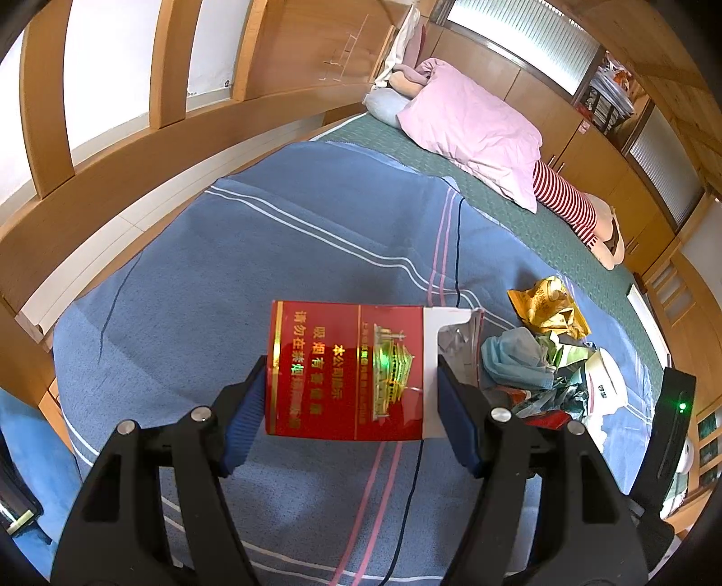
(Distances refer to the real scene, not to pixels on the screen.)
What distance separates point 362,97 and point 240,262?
759 millimetres

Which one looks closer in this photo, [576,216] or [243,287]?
[243,287]

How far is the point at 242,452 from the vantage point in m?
0.071

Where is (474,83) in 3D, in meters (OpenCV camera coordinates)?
(0.442, -0.728, 0.700)

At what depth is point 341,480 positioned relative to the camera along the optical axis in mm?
159

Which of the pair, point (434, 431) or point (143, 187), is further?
point (143, 187)

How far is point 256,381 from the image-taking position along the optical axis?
0.307ft

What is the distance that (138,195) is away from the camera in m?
0.214

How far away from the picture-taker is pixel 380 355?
0.104 metres

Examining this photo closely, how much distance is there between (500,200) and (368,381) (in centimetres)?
71.6

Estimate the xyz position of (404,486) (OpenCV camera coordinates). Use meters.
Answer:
(0.041, 0.146, 0.166)

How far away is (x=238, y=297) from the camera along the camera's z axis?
0.226 m

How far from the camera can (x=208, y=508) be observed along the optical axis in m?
0.039

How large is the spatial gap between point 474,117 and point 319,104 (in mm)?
466

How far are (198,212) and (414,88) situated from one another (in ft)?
2.569

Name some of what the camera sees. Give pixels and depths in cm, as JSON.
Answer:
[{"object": "green mattress", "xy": [519, 212], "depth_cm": 63.6}, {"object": "pink pillow", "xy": [474, 131], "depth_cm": 62.7}, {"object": "striped stuffed doll", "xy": [568, 203], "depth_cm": 76.8}, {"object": "blue striped blanket", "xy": [270, 235], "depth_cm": 28.4}, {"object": "red cigarette pack", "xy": [347, 369], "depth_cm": 10.3}]

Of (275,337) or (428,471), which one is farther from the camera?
(428,471)

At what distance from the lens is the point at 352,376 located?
0.102 m
